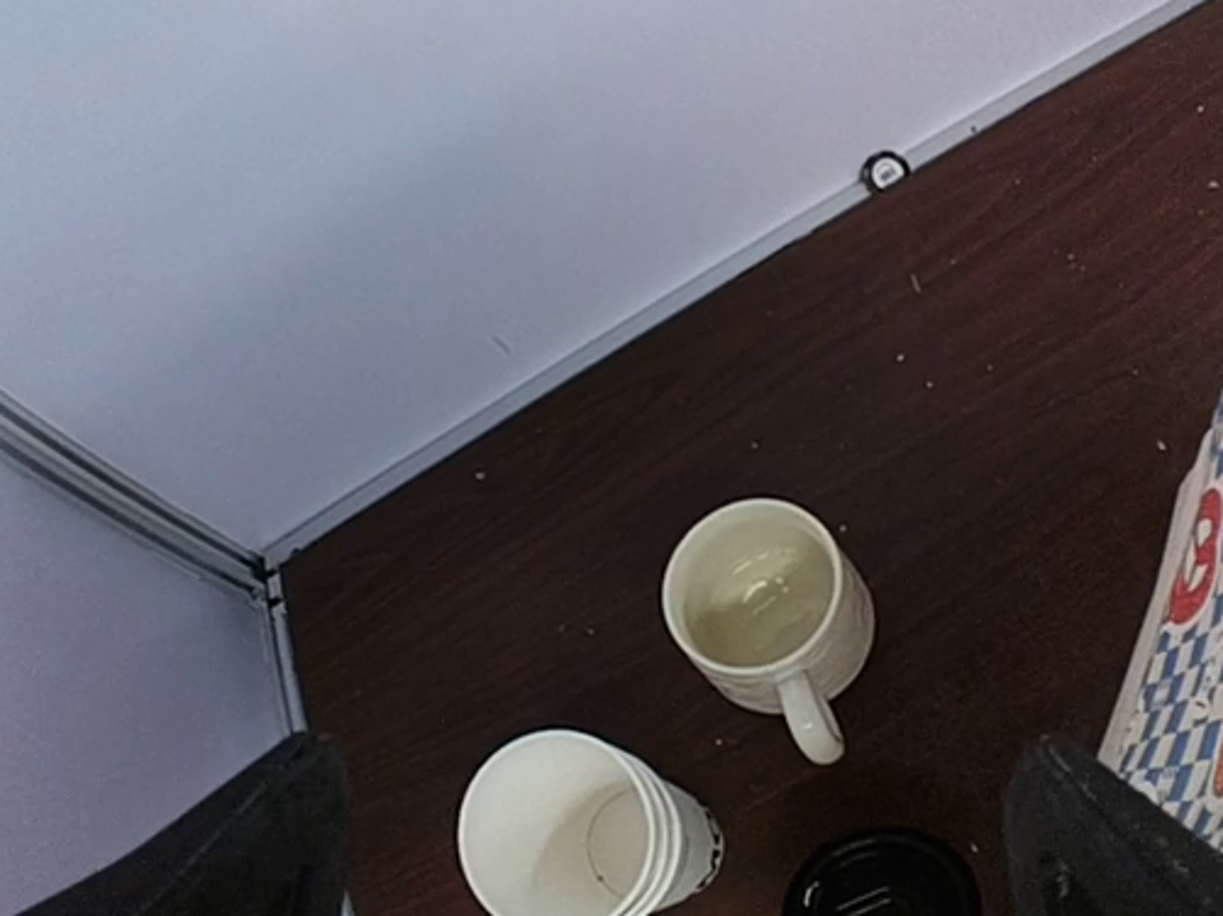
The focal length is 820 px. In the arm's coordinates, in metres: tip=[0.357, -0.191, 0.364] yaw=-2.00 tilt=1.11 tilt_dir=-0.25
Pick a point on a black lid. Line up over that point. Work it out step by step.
Black lid: at (884, 880)
Going straight down, the gripper lands at: (899, 866)
Error right in the picture ~ -0.008 m
Error up in the picture ~ -0.006 m
Picture right, in the arm's axes = (cos(yaw), sin(yaw)) = (cos(-2.00), sin(-2.00)) = (-0.416, -0.909)
Picture up, in the arm's axes = (-sin(yaw), cos(yaw)) = (0.909, -0.416)
Move = error right * picture right + error up * picture up = -0.008 * (-0.416, -0.909) + (-0.006) * (0.909, -0.416) = (-0.002, 0.010) m
New position = tip + move = (0.357, -0.191) + (-0.002, 0.010) = (0.355, -0.181) m
Distance to move = sqrt((-0.002)**2 + 0.010**2) = 0.010 m
Lined up to begin with (within 0.02 m)? 0.010 < 0.02, so yes
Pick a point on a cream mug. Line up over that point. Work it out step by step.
Cream mug: at (765, 602)
Going straight down, the gripper lands at: (899, 866)
Error right in the picture ~ -0.066 m
Error up in the picture ~ 0.156 m
Picture right, in the arm's axes = (cos(yaw), sin(yaw)) = (cos(-2.00), sin(-2.00)) = (-0.416, -0.909)
Picture up, in the arm's axes = (-sin(yaw), cos(yaw)) = (0.909, -0.416)
Move = error right * picture right + error up * picture up = -0.066 * (-0.416, -0.909) + 0.156 * (0.909, -0.416) = (0.169, -0.005) m
New position = tip + move = (0.357, -0.191) + (0.169, -0.005) = (0.526, -0.196) m
Distance to move = sqrt(0.169**2 + (-0.005)**2) = 0.169 m
Lined up to begin with (within 0.02 m)? 0.169 >= 0.02, so no
